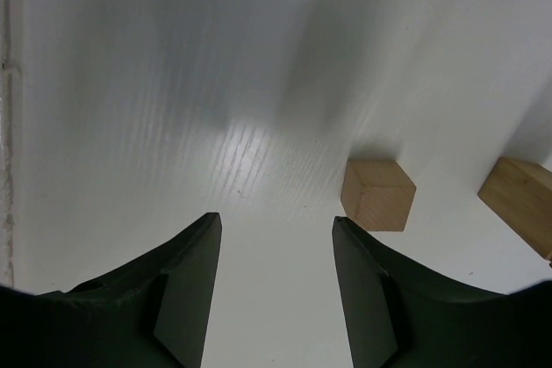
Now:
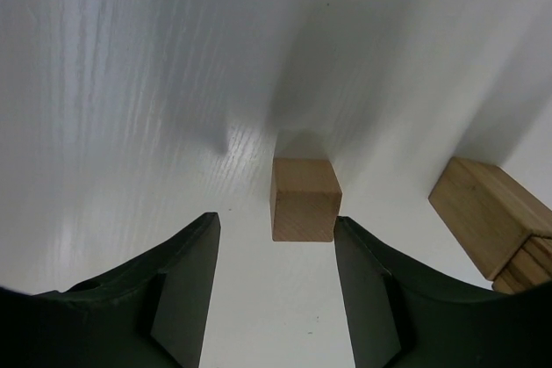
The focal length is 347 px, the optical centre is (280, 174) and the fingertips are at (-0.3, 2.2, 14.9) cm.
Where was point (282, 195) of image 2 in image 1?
[367, 189]
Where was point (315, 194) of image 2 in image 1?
[394, 188]
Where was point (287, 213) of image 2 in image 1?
[368, 205]
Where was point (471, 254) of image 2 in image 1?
[526, 238]
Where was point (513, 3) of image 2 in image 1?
out of view
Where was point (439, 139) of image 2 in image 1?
[490, 141]
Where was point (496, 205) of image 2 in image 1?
[549, 195]
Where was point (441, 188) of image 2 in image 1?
[491, 184]
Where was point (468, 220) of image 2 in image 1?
[522, 209]
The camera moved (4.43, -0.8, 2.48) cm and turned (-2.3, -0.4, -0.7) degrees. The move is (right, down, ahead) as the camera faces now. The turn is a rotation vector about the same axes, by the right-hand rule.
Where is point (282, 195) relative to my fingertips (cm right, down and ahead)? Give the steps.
Match in image 1: (367, 189)
Lens distortion: small
With the camera's turn undone = (367, 189) rotated by (2.3, 0.4, 0.7) degrees = (369, 176)
Parallax in x = 369 - 282 = 87 px
Pixels from centre = 369 - 280 = 89 px
Depth = (focal length * move right - pixels from centre * move ahead) / parallax = (347 * 4.43 - 89 * 2.48) / 87 = (1537.21 - 220.72) / 87 = 1316.49 / 87 = 15.1 cm
Right of the camera = (x - centre x) * depth / focal length = (282 - 280) * 15.1 / 347 = 0.1 cm
Down from the camera = (y - centre y) * depth / focal length = (195 - 174) * 15.1 / 347 = 0.9 cm
From the fingertips = (right, down, depth) - fingertips = (0.1, 0.9, 15.1) - (-0.3, 2.2, 14.9) = (0.4, -1.3, 0.2) cm
Is that point where the fingertips would close? maybe
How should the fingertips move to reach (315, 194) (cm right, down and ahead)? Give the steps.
Match in image 1: (394, 188)
Lens distortion: small
With the camera's turn undone = (394, 188) rotated by (2.3, 0.4, 0.7) degrees = (396, 175)
Parallax in x = 396 - 315 = 81 px
Pixels from centre = 396 - 280 = 116 px
Depth = (focal length * move right - pixels from centre * move ahead) / parallax = (347 * 4.43 - 116 * 2.48) / 81 = (1537.21 - 287.68) / 81 = 1249.53 / 81 = 15.4 cm
Right of the camera = (x - centre x) * depth / focal length = (315 - 280) * 15.4 / 347 = 1.6 cm
Down from the camera = (y - centre y) * depth / focal length = (194 - 174) * 15.4 / 347 = 0.9 cm
From the fingertips = (right, down, depth) - fingertips = (1.6, 0.9, 15.4) - (-0.3, 2.2, 14.9) = (1.9, -1.3, 0.5) cm
Is that point where the fingertips would close? maybe
